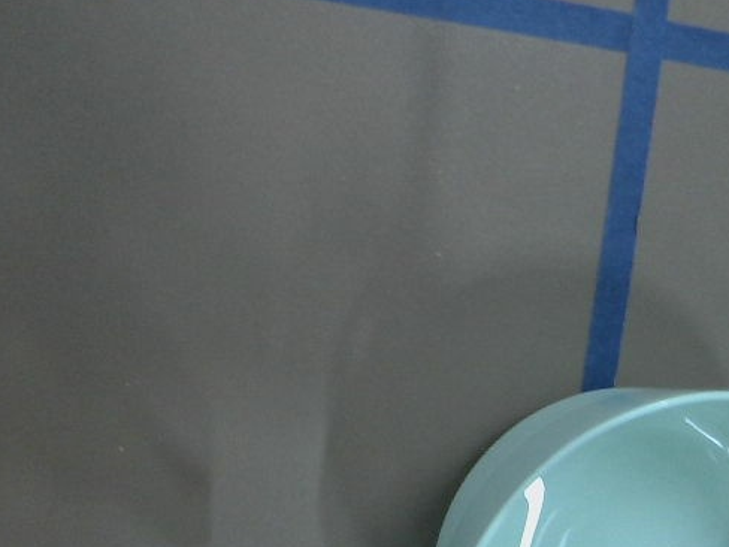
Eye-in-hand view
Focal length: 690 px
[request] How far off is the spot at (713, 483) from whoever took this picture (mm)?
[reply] 185
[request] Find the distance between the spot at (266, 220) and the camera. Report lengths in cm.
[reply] 16.9
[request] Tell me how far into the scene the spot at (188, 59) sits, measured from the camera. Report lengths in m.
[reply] 0.163
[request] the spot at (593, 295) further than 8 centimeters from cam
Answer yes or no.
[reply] yes
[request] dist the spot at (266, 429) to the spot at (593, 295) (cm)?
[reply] 9.2
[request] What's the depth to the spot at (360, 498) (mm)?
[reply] 180
